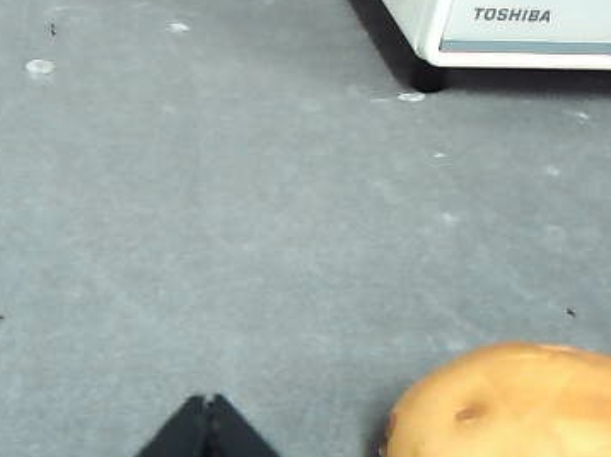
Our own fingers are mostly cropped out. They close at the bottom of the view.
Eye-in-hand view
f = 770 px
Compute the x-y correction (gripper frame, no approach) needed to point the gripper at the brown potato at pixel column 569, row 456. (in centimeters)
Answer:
right: 8.5, down: 3.5
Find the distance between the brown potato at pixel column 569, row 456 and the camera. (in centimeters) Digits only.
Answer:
18.3
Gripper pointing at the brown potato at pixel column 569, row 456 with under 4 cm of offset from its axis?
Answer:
No.
